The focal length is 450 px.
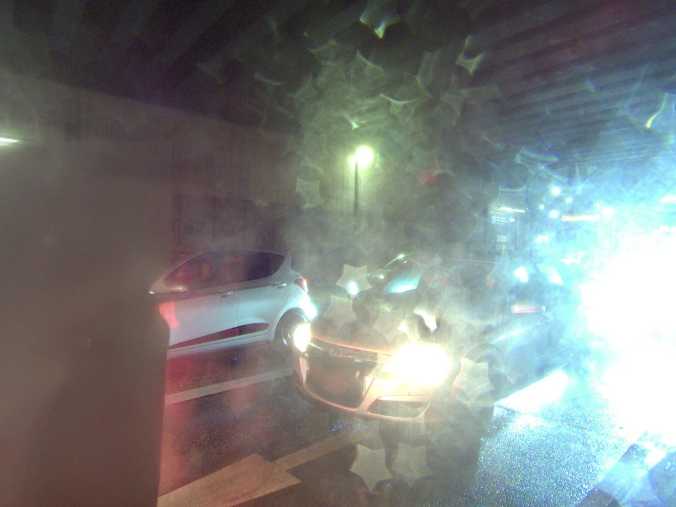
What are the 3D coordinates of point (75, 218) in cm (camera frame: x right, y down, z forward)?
(-597, -77, 985)

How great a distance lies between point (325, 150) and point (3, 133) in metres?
9.38

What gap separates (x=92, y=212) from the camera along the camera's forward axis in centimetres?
1005

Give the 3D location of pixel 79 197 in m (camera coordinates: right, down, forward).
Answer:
(-5.90, -1.22, 9.88)

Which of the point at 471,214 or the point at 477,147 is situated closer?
the point at 477,147

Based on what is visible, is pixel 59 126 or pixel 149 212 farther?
pixel 149 212

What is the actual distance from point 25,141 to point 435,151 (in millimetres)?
15279

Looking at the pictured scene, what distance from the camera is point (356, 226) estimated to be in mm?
16785

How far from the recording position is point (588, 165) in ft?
75.4

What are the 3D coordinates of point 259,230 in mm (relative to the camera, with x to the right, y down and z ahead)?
(-2383, -662, 13575)

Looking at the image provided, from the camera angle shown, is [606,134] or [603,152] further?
[603,152]

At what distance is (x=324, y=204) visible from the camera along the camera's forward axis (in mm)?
15558

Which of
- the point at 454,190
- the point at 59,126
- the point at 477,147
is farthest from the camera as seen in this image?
the point at 454,190

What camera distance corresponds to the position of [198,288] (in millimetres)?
5338

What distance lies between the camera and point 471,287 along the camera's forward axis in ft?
18.2

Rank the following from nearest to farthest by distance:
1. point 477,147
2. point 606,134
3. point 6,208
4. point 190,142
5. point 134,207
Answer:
1. point 6,208
2. point 134,207
3. point 190,142
4. point 606,134
5. point 477,147

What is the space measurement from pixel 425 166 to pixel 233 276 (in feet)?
51.6

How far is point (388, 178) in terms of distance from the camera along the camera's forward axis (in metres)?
18.1

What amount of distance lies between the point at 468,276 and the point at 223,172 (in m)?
8.31

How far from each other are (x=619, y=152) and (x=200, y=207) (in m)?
17.2

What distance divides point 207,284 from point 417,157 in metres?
16.6

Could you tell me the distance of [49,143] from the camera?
933 centimetres

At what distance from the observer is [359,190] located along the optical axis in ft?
54.9
